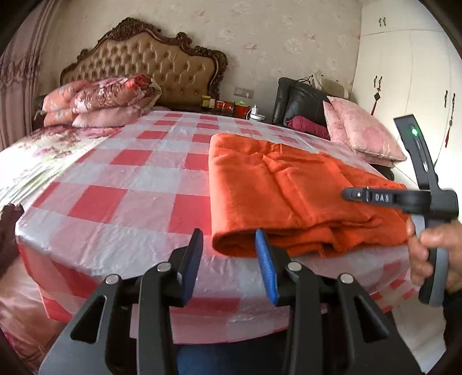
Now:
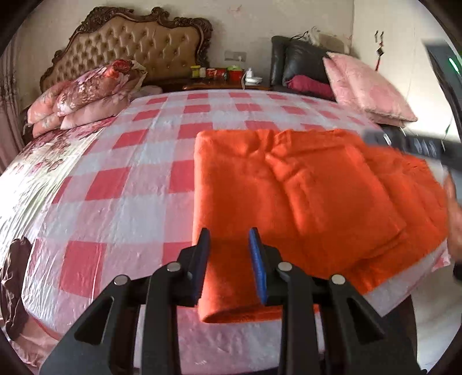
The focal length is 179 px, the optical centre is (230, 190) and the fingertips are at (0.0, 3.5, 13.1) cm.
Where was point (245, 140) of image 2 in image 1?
[249, 143]
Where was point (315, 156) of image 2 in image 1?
[300, 163]
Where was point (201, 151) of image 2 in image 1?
[216, 146]
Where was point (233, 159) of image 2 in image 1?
[239, 154]
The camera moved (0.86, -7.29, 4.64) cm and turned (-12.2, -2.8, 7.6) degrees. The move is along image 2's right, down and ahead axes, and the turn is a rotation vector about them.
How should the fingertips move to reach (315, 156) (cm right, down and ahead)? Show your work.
Same point in image 1: (300, 163)
Lens distortion: small
Corrected for the turn = (300, 163) rotated by (12.2, 2.8, -7.6) degrees = (308, 110)
Disparity in y = 110 - 156 = -46 px
Pixels from centre = 110 - 190 = -80 px
Depth = (focal length × move down - pixels from centre × move ahead) / disparity = (179 × (-7.29) - (-80) × 4.64) / (-46) = (-1304.91 - (-371.2)) / (-46) = -933.71 / (-46) = 20.3 cm
Right of the camera ≈ 10.7 cm
Down from the camera ≈ -4.2 cm
Offset = (right, down, depth) - fingertips = (10.7, -4.2, 20.3) - (0.0, 3.5, 13.1) = (10.7, -7.7, 7.2) cm
Is that point where the fingertips would close? no
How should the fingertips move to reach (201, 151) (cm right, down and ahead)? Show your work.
Same point in image 1: (216, 146)
Lens distortion: small
Corrected for the turn = (216, 146) rotated by (12.2, 2.8, -7.6) degrees = (215, 105)
Disparity in y = 105 - 151 = -46 px
Pixels from centre = 105 - 190 = -85 px
Depth = (focal length × move down - pixels from centre × move ahead) / disparity = (179 × (-7.29) - (-85) × 4.64) / (-46) = (-1304.91 - (-394.4)) / (-46) = -910.51 / (-46) = 19.8 cm
Right of the camera = (x - centre x) × depth / focal length = (201 - 230) × 19.8 / 179 = -3.2 cm
Down from the camera = (y - centre y) × depth / focal length = (151 - 190) × 19.8 / 179 = -4.3 cm
Offset = (right, down, depth) - fingertips = (-3.2, -4.3, 19.8) - (0.0, 3.5, 13.1) = (-3.2, -7.8, 6.7) cm
Is that point where the fingertips would close? no
